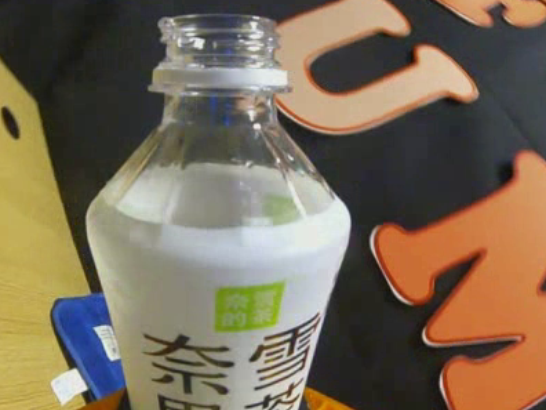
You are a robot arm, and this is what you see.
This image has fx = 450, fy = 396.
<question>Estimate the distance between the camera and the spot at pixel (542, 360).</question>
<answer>45.4 cm</answer>
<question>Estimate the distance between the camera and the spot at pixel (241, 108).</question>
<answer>8.4 cm</answer>
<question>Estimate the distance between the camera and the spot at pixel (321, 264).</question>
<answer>8.4 cm</answer>
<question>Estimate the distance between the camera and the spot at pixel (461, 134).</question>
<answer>58.9 cm</answer>
